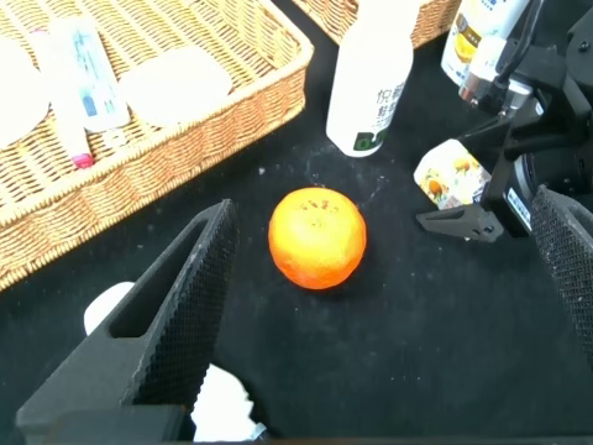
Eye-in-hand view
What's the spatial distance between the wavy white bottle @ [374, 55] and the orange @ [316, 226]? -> About 13.4 cm, straight-line.
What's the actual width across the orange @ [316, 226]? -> My estimate is 6.8 cm.
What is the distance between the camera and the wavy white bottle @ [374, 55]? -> Roughly 29.3 cm from the viewpoint.
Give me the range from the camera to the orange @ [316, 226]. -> That's 27.0 cm.
